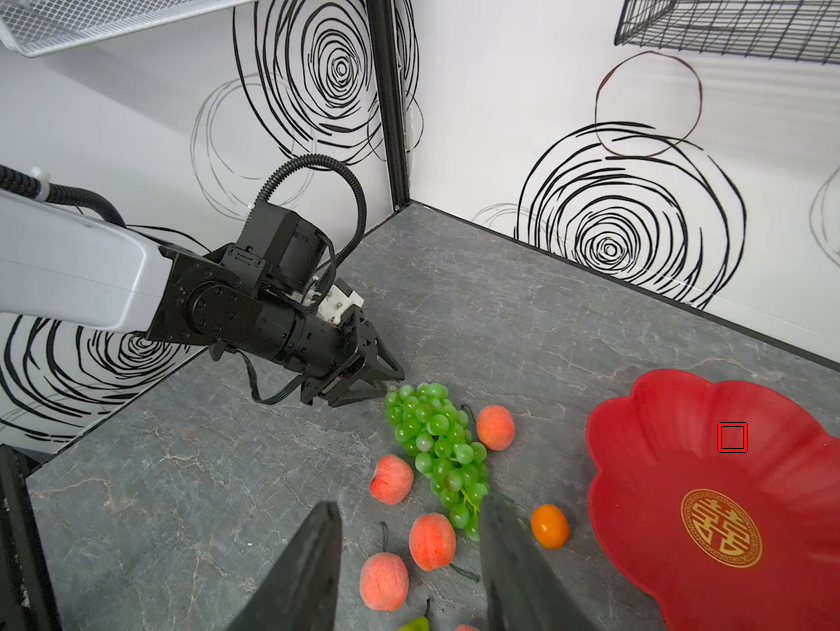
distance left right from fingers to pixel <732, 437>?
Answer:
33 cm right.
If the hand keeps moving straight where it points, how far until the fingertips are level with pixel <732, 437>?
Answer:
20 cm.
